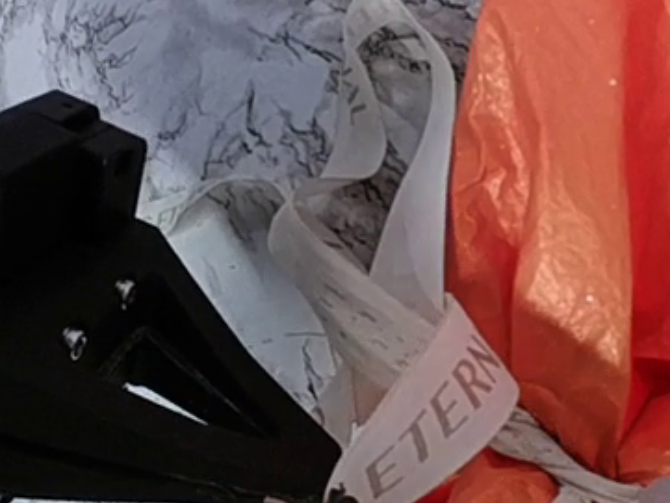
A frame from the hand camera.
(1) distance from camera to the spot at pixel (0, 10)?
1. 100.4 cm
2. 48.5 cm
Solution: 2.
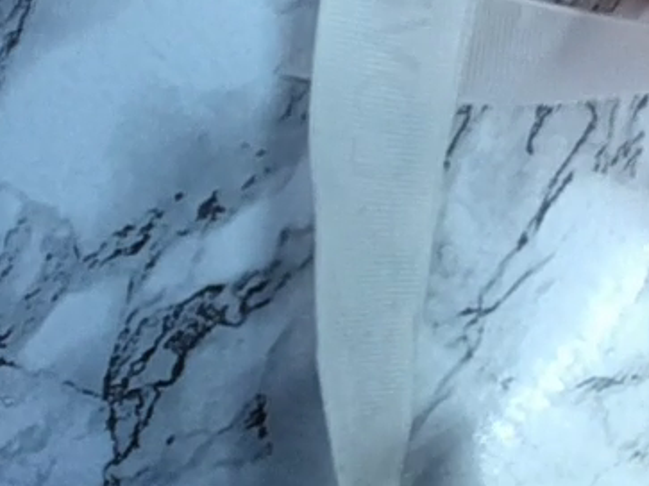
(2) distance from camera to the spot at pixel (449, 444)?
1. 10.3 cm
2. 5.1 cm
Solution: 1.
